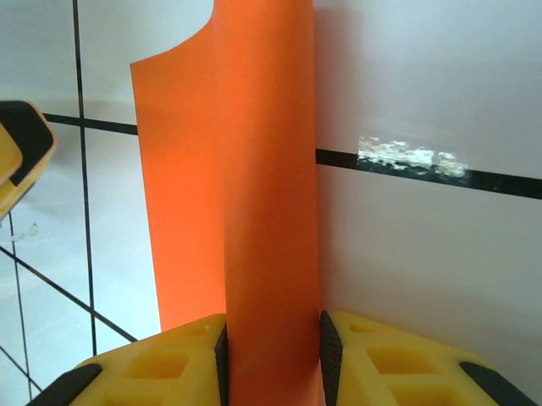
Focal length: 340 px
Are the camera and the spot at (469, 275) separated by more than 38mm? Yes
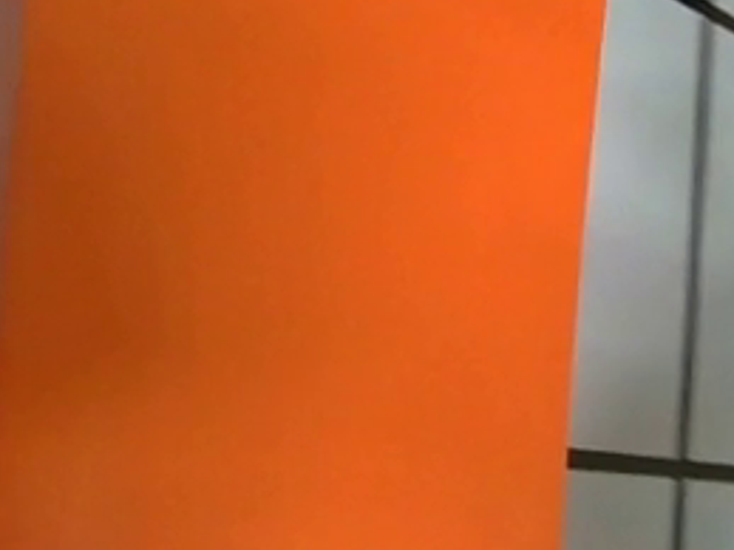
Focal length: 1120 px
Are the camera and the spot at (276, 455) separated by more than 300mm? No
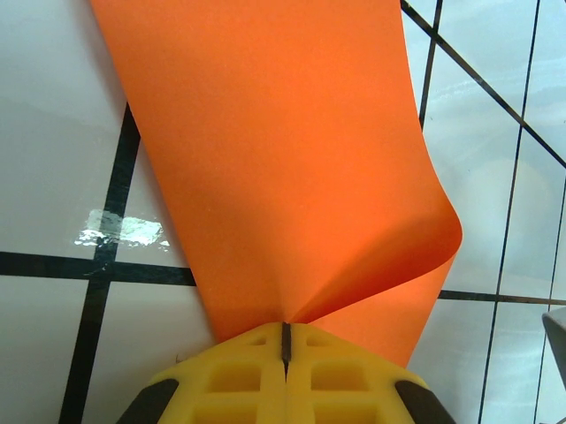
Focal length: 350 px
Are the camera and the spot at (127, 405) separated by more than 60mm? Yes
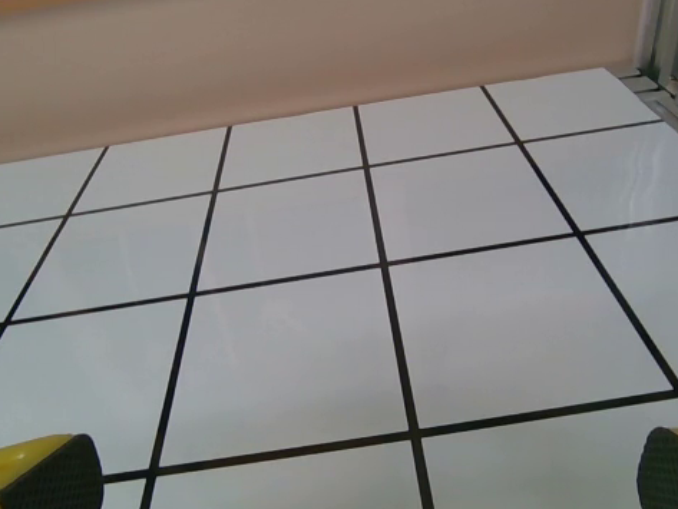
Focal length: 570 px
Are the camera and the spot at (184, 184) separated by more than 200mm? Yes
